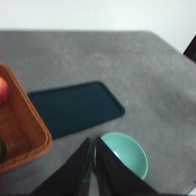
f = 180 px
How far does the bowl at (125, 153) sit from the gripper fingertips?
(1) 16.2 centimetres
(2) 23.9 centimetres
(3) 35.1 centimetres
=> 3
